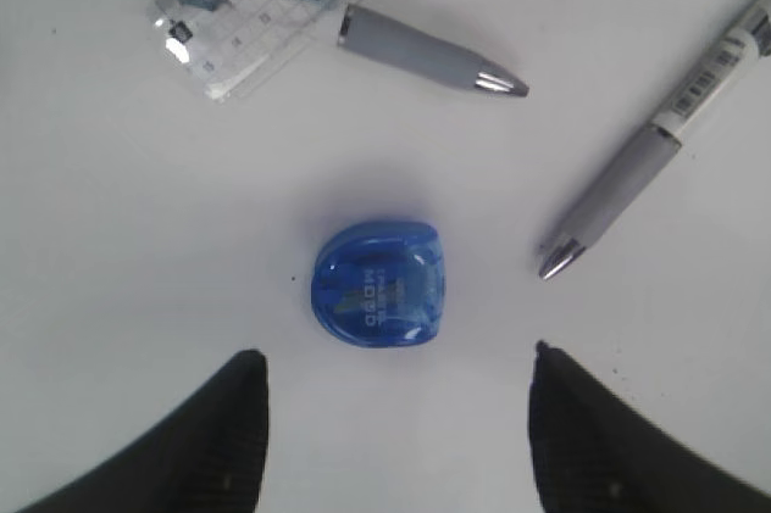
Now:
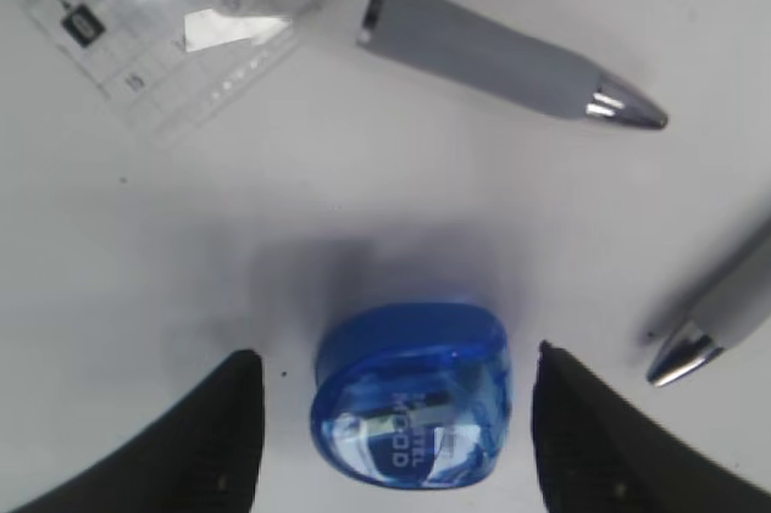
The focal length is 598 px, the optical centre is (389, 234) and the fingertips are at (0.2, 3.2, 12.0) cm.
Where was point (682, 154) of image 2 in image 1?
[542, 115]
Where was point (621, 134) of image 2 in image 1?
[499, 101]
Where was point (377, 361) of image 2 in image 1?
[352, 248]
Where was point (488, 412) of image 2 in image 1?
[429, 285]
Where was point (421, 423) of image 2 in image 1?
[383, 291]
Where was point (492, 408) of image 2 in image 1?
[431, 282]
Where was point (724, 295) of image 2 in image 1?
[582, 211]
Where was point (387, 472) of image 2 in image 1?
[363, 333]
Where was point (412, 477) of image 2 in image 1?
[380, 334]
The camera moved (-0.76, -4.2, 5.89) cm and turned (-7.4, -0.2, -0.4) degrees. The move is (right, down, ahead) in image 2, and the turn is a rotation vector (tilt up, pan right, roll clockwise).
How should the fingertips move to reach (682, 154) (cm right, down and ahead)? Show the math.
In image 1: (542, 115)
Lens distortion: small
With the camera's turn undone = (542, 115) rotated by (7.4, 0.2, 0.4) degrees = (551, 33)
Parallax in x = 551 − 682 = -131 px
Pixels from centre = 551 − 389 = 162 px
Depth = (focal length × move right − pixels from centre × move ahead) / parallax = (598 × (-0.76) − 162 × 5.89) / (-131) = (-454.48 − 954.18) / (-131) = -1408.66 / (-131) = 10.8 cm
Right of the camera = (x − centre x) × depth / focal length = (682 − 389) × 10.8 / 598 = 5.3 cm
Down from the camera = (y − centre y) × depth / focal length = (154 − 234) × 10.8 / 598 = -1.4 cm
Offset = (right, down, depth) − fingertips = (5.3, -1.4, 10.8) − (0.2, 3.2, 12.0) = (5.1, -4.6, -1.2) cm
Between the fingers? no
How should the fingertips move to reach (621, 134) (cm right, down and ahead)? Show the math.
In image 1: (499, 101)
Lens distortion: small
With the camera's turn undone = (499, 101) rotated by (7.4, 0.2, 0.4) degrees = (507, 18)
Parallax in y = 18 − 134 = -116 px
Pixels from centre = 18 − 234 = -216 px
Depth = (focal length × move down − pixels from centre × move ahead) / parallax = (598 × (-4.2) − (-216) × 5.89) / (-116) = (-2511.6 − (-1272.24)) / (-116) = -1239.36 / (-116) = 10.7 cm
Right of the camera = (x − centre x) × depth / focal length = (621 − 389) × 10.7 / 598 = 4.2 cm
Down from the camera = (y − centre y) × depth / focal length = (134 − 234) × 10.7 / 598 = -1.8 cm
Offset = (right, down, depth) − fingertips = (4.2, -1.8, 10.7) − (0.2, 3.2, 12.0) = (4.0, -5.0, -1.3) cm
Between the fingers? no
